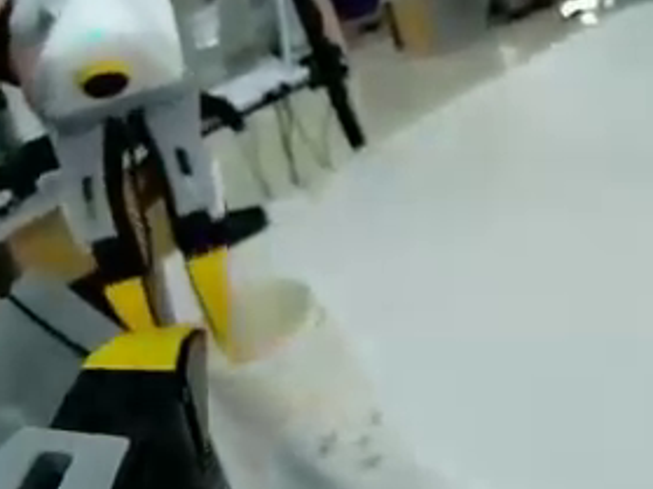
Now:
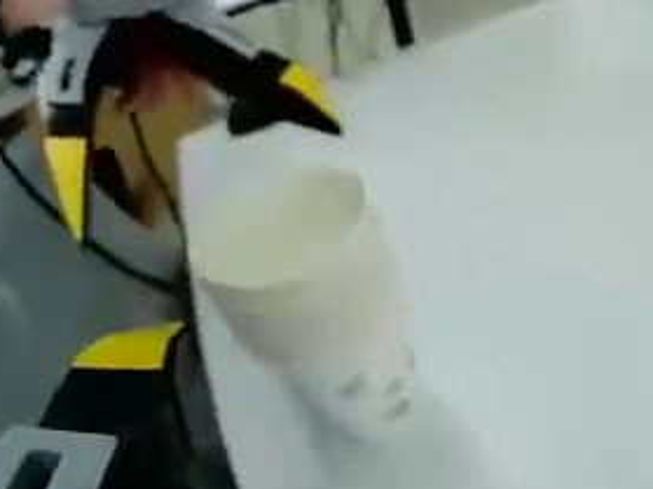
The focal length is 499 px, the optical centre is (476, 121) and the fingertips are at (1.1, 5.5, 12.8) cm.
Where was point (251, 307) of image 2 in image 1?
[246, 389]
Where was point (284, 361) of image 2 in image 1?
[275, 428]
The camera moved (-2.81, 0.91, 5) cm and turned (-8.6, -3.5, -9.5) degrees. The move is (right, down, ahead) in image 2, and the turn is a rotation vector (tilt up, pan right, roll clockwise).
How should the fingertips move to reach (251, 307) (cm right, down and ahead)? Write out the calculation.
Same point in image 1: (246, 389)
Lens distortion: too large to triangulate
Depth: about 14.3 cm
Right of the camera: about -7.4 cm
Down from the camera: about 6.1 cm
From the fingertips = (right, down, depth) - fingertips = (-7.4, 6.1, 14.3) - (1.1, 5.5, 12.8) = (-8.5, 0.6, 1.5) cm
Is that point where the fingertips would close? no
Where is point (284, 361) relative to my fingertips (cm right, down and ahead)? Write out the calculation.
Same point in image 1: (275, 428)
Lens distortion: too large to triangulate
Depth: about 15.4 cm
Right of the camera: about -6.9 cm
Down from the camera: about 8.6 cm
From the fingertips = (right, down, depth) - fingertips = (-6.9, 8.6, 15.4) - (1.1, 5.5, 12.8) = (-8.0, 3.1, 2.6) cm
Is that point where the fingertips would close? no
